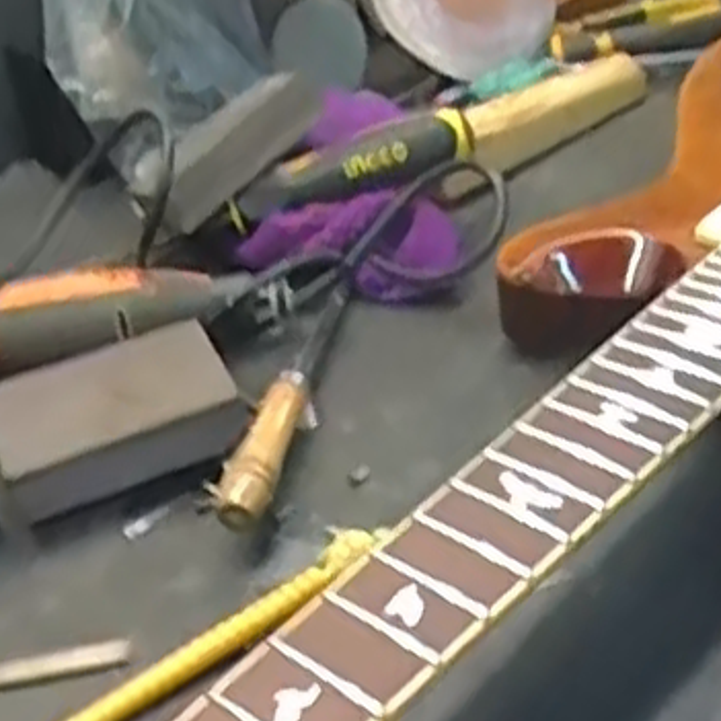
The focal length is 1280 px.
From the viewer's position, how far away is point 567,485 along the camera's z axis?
42.9 cm

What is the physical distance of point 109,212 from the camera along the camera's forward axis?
758mm

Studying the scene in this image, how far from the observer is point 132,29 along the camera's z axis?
2.386ft

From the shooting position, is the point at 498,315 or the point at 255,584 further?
the point at 498,315

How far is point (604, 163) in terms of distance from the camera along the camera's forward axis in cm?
71.9

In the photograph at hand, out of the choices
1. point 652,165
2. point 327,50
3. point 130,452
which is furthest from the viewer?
point 327,50

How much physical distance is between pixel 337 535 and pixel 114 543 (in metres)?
0.10

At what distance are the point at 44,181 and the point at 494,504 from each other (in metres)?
0.48

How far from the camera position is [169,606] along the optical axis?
50.5 centimetres

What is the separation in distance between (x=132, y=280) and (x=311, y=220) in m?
0.10

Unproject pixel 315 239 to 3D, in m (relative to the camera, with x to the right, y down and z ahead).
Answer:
(-0.023, -0.061, 0.648)

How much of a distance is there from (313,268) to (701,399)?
0.779ft

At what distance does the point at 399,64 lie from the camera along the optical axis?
80.0cm

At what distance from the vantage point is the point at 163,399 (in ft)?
1.77

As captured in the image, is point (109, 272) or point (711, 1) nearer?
point (109, 272)

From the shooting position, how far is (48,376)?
22.34 inches

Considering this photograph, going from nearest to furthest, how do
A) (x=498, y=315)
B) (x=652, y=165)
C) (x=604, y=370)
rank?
(x=604, y=370), (x=498, y=315), (x=652, y=165)

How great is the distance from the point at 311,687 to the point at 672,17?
0.58 metres

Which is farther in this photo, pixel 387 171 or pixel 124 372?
pixel 387 171

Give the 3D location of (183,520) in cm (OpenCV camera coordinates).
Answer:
(-7.4, 6.7, 53.5)

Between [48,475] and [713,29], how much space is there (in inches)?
20.39

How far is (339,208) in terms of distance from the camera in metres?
0.64

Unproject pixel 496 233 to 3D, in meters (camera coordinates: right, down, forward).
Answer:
(0.065, -0.061, 0.611)
